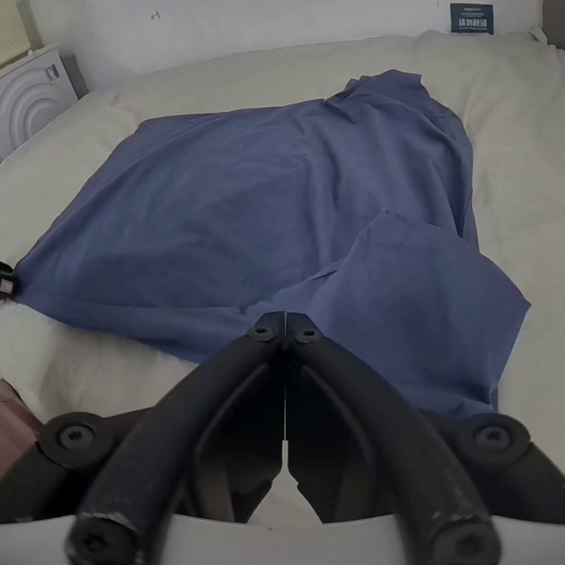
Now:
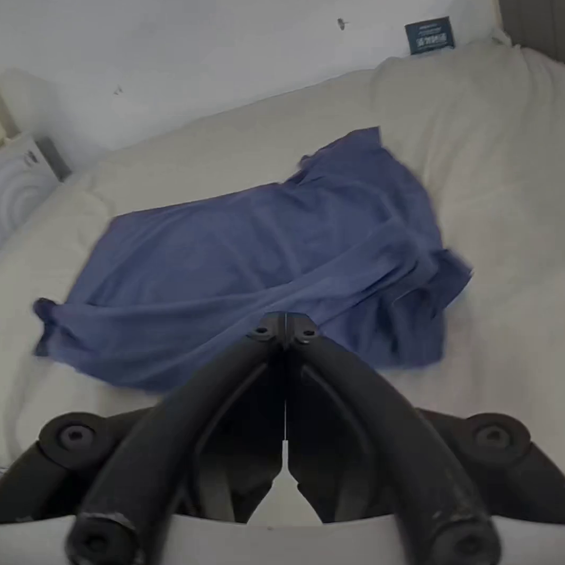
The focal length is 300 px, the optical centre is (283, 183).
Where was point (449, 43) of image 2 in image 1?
[489, 30]
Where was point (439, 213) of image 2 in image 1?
[475, 149]
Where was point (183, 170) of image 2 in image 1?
[218, 89]
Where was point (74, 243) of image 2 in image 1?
[95, 144]
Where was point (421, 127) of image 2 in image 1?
[460, 85]
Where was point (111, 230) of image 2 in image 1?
[140, 132]
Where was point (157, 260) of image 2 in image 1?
[191, 157]
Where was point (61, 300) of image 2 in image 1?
[70, 197]
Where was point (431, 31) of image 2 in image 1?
[474, 14]
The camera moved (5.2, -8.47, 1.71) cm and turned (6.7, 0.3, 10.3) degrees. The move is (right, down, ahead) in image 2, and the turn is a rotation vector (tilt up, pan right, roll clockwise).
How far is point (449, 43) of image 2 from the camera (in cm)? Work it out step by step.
Match in image 1: (489, 30)
Lens distortion: too large to triangulate
Depth by eye ≈ 92.8 cm
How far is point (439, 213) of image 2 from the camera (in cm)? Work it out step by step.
Match in image 1: (475, 149)
Lens distortion: too large to triangulate
Depth by eye ≈ 33.0 cm
